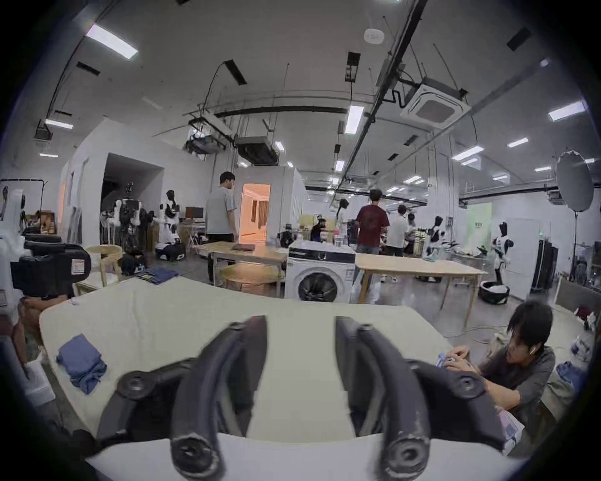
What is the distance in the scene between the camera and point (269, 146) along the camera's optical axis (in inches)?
206.17

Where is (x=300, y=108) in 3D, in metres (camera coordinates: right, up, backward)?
(-0.012, 3.010, -3.320)

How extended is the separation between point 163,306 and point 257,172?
21.285 ft

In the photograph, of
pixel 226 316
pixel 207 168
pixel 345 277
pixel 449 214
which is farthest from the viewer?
pixel 207 168

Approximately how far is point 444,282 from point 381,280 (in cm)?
172.2

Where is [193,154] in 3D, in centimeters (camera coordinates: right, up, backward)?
(-378.2, 306.1, -510.6)

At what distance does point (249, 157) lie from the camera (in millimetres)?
5534

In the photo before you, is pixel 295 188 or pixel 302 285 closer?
pixel 302 285

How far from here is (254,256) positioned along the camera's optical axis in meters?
1.577

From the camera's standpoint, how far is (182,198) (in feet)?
15.635

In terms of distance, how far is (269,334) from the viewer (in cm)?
70.6

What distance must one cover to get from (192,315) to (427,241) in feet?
15.457

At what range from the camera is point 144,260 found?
7.498 ft

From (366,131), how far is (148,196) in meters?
6.432

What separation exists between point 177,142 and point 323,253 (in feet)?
20.030

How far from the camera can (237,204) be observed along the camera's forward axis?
6601mm

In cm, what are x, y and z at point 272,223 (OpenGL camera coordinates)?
(-105.3, 65.8, -652.7)

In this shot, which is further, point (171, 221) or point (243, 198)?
point (243, 198)

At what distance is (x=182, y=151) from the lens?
14.351 ft

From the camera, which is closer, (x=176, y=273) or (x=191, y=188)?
(x=176, y=273)

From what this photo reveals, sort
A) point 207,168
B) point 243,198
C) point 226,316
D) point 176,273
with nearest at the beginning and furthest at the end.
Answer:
1. point 226,316
2. point 176,273
3. point 207,168
4. point 243,198

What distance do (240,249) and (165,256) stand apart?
2.700 metres

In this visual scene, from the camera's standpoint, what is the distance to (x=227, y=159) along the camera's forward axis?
5.666 m
